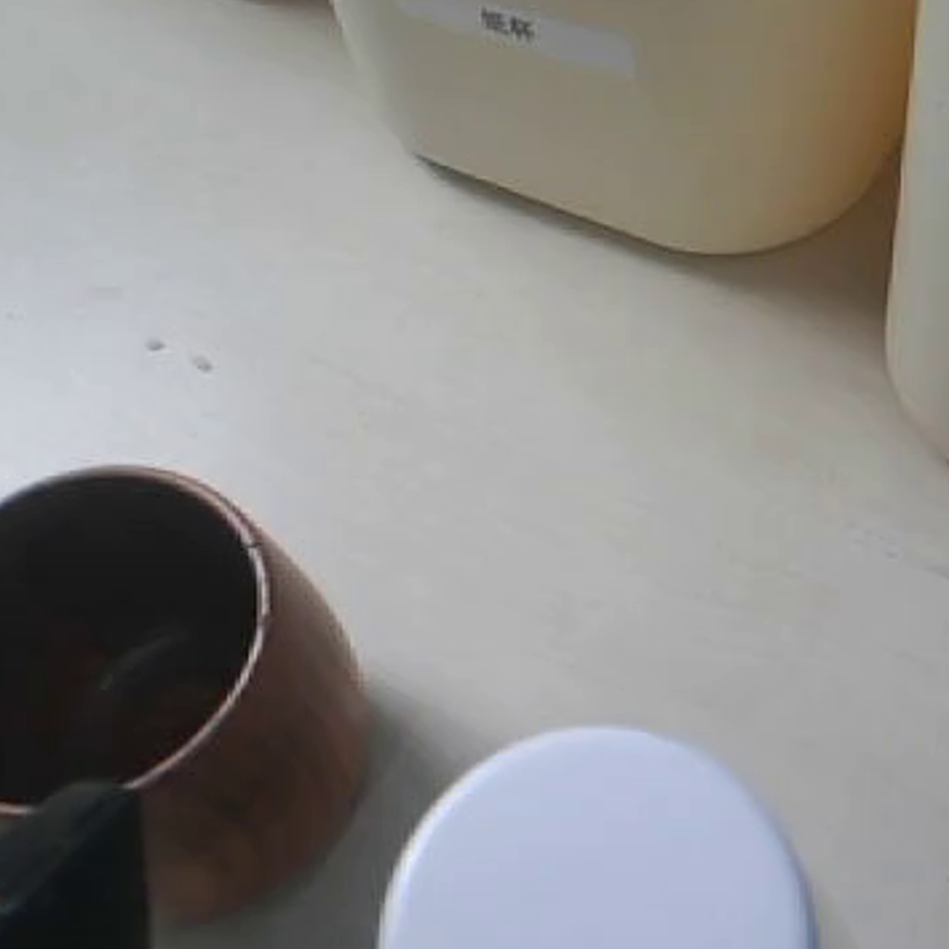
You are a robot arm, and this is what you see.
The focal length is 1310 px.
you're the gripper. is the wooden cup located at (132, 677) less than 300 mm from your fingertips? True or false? true
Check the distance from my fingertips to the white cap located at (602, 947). 8 mm.
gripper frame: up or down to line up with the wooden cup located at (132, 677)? Down.
